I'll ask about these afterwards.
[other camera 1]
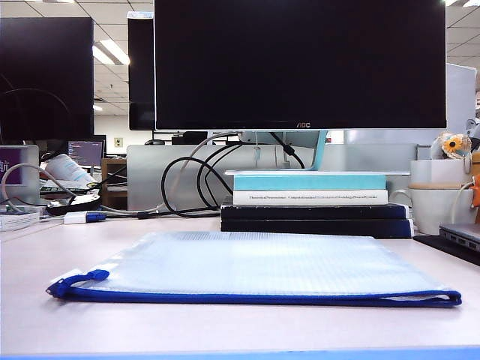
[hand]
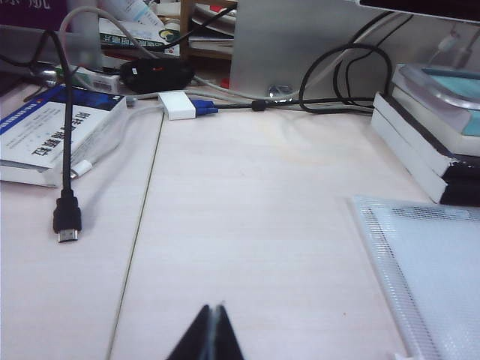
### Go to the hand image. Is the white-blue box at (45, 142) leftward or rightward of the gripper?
left

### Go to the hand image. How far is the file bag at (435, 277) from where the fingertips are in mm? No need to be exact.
264

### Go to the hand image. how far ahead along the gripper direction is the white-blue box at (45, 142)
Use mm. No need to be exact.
246

